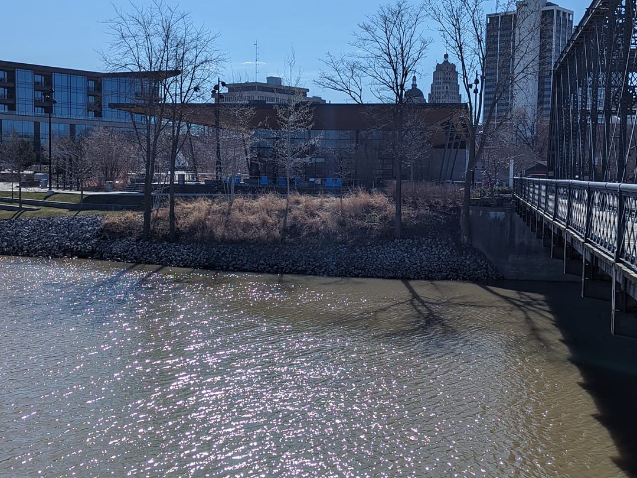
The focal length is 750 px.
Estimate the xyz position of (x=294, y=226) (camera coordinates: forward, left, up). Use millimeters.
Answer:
(32091, 975, 536)

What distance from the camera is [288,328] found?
18350mm

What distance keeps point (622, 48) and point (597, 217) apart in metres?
8.83

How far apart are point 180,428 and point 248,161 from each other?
38.1 metres

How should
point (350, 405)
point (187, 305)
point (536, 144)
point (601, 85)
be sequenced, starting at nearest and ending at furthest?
point (350, 405), point (187, 305), point (601, 85), point (536, 144)

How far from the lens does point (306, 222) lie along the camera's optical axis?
106ft

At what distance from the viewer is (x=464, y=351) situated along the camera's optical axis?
16.3 metres

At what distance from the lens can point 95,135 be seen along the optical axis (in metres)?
60.2

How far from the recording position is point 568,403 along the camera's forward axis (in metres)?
12.6

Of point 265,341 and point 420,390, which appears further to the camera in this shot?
point 265,341

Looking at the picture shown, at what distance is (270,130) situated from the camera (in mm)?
48863

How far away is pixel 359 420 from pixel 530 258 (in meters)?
17.8

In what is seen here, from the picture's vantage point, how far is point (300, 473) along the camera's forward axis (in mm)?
9692

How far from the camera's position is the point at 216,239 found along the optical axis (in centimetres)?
3191

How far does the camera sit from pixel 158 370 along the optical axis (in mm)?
14529

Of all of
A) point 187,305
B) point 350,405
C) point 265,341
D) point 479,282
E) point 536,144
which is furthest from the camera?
point 536,144

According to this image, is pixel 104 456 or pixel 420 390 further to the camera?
pixel 420 390

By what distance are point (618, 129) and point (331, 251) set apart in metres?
13.6

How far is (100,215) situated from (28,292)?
13.3 meters

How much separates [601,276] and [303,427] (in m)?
7.21

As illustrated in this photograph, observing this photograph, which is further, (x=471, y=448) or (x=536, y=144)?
(x=536, y=144)

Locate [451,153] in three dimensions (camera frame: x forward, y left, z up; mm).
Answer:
(51508, -9306, 5982)

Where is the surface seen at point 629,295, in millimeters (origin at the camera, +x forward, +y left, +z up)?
(10074, -4308, -779)
